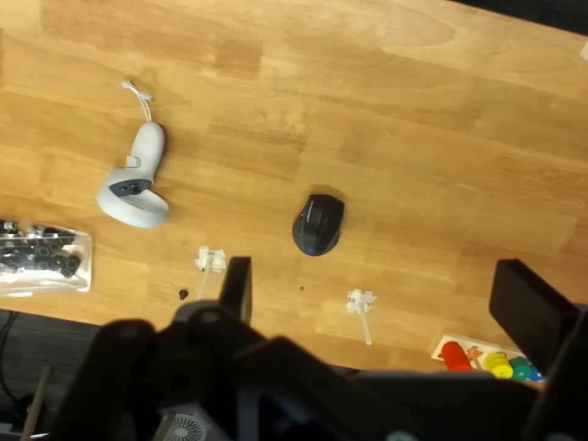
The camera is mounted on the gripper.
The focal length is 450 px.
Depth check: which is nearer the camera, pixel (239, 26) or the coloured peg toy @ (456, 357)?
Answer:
Pretty sure it's pixel (239, 26).
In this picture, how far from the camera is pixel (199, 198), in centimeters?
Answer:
Close to 66.1 cm.
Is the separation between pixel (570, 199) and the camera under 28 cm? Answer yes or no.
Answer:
No.
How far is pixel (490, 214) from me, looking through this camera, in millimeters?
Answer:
That's 673 mm.
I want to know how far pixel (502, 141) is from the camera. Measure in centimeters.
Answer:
About 62.3 cm from the camera.
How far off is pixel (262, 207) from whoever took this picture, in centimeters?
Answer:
Pixel (262, 207) sits about 66.8 cm away.
